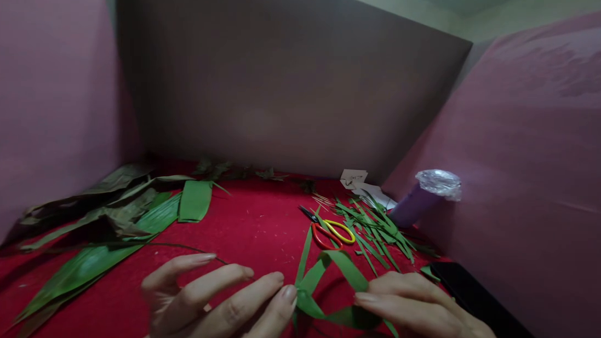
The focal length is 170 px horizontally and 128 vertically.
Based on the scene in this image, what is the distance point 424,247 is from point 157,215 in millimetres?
596

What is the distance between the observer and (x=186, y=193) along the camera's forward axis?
41.0cm

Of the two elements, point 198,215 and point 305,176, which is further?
point 305,176

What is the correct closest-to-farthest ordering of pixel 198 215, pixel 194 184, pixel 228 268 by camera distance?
pixel 228 268
pixel 198 215
pixel 194 184

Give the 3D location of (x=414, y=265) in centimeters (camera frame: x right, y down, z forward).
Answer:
(23.8, 26.6, 35.9)

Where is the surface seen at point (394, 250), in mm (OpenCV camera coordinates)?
(213, 243, 389)

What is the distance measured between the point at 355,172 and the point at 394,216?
254 mm

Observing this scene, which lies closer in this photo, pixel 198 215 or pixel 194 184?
pixel 198 215

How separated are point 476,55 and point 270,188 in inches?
27.85

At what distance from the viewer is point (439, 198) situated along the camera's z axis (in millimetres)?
426

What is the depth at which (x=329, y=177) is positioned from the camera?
0.654m

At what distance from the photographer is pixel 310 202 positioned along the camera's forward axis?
49.5cm

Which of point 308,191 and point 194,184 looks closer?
point 194,184

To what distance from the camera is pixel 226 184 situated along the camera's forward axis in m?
0.487

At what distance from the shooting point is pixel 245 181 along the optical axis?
20.32 inches

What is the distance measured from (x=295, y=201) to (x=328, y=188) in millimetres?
153

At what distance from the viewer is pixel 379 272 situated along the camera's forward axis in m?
0.326

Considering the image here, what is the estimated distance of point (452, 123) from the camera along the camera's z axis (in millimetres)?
442

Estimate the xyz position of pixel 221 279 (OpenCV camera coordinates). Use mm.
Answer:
(-52, 97, 116)

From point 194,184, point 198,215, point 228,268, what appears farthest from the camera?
point 194,184

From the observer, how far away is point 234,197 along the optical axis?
442mm

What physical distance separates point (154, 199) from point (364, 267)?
47.4cm

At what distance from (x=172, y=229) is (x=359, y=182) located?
59.8 centimetres
